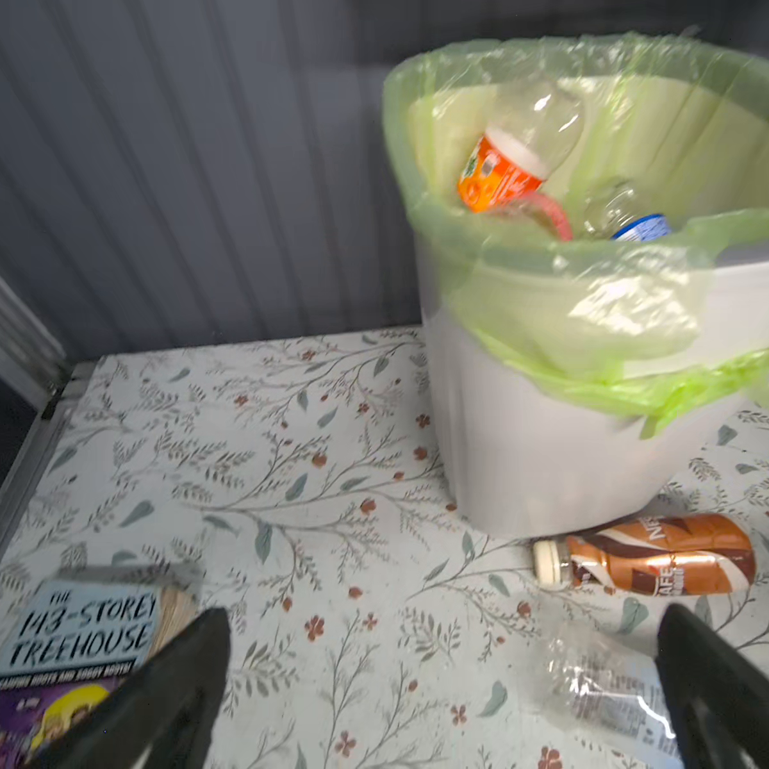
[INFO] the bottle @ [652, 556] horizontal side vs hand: right
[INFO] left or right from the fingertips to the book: left
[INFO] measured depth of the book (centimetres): 33.2
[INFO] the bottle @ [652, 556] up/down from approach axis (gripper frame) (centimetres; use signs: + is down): 17.6
